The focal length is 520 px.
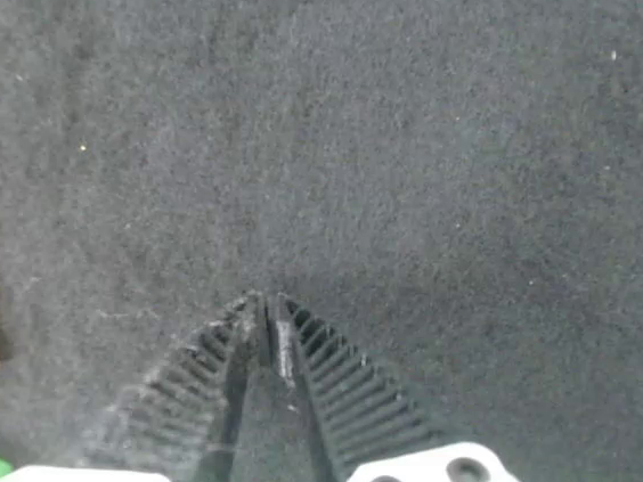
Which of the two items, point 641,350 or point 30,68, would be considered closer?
point 30,68

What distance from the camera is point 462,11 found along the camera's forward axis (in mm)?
139

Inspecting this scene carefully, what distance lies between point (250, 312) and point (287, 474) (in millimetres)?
53

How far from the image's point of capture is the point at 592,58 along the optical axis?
0.143 m

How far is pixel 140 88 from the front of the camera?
0.435 feet

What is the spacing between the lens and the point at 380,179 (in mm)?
140

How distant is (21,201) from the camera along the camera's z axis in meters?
0.132

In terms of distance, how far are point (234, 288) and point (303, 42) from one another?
0.222 feet

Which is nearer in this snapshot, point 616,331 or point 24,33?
point 24,33

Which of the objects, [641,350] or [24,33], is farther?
[641,350]

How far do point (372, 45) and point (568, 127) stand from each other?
5.8 centimetres

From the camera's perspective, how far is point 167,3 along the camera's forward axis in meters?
0.132

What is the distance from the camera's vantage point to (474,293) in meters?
0.146

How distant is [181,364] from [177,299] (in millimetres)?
39

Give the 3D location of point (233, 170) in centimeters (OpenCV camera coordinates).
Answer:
(-2.3, -1.9, 13.7)

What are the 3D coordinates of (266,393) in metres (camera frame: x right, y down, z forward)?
(-0.015, 0.041, 0.138)

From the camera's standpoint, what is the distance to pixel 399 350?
145mm

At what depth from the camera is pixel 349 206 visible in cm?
14.0

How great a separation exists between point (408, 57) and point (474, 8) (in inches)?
0.86

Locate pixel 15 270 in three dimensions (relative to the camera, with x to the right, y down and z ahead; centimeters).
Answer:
(-8.0, 0.8, 13.3)

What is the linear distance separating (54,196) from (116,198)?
1.6cm
